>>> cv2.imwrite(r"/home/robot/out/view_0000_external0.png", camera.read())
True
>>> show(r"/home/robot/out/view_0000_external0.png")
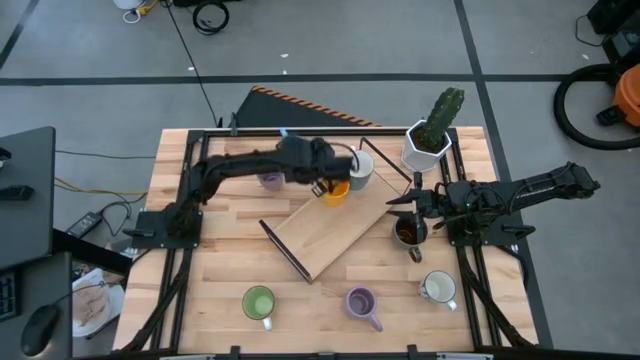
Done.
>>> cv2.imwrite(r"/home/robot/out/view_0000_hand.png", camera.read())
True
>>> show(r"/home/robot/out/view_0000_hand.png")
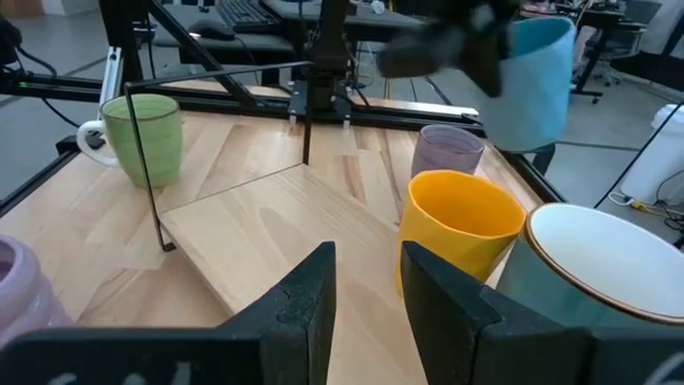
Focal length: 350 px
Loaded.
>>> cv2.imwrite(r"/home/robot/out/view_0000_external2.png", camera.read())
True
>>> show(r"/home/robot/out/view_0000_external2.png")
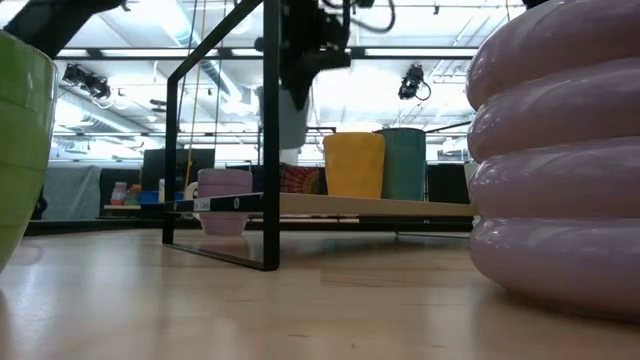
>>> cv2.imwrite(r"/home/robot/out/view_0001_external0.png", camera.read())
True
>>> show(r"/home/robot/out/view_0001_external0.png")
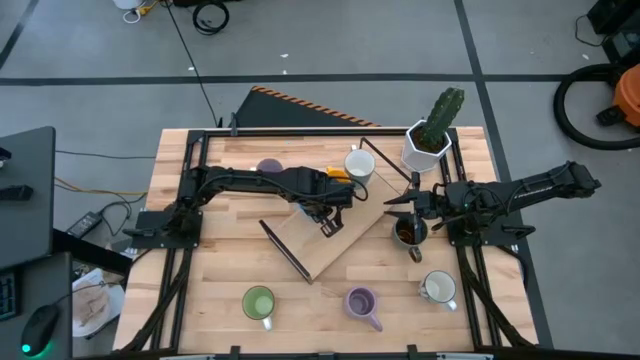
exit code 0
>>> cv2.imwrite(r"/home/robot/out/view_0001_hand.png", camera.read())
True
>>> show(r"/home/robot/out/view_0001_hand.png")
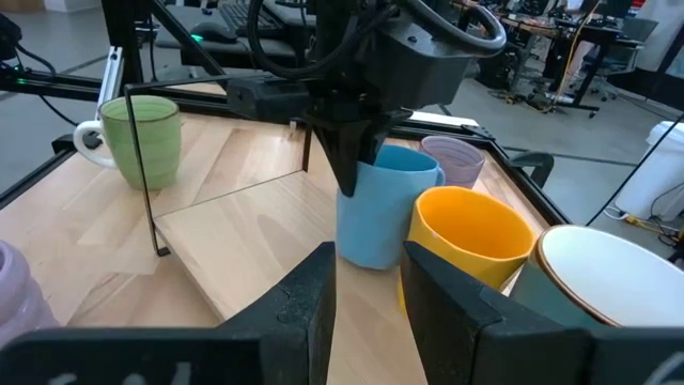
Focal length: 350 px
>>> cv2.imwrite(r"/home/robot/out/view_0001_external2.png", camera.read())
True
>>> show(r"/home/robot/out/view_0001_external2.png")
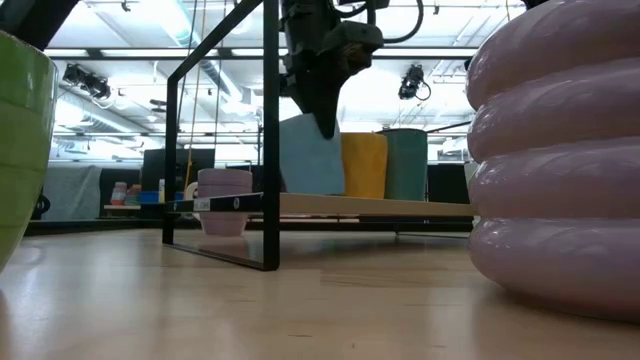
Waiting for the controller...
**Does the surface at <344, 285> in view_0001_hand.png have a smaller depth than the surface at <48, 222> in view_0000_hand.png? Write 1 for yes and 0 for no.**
1

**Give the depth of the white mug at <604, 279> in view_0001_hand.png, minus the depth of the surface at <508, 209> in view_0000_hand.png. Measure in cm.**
-8.3

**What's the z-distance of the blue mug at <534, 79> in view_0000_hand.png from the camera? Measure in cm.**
29.3

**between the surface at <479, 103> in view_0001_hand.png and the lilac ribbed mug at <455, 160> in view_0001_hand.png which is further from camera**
surface at <479, 103> in view_0001_hand.png

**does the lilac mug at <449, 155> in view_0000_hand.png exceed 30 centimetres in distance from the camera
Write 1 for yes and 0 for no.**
1

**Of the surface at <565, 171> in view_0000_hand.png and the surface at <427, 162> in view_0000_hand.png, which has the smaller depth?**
surface at <427, 162> in view_0000_hand.png

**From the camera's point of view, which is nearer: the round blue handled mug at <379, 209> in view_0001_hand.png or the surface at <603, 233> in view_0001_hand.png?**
surface at <603, 233> in view_0001_hand.png

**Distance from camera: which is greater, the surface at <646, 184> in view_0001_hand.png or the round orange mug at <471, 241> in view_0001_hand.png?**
surface at <646, 184> in view_0001_hand.png

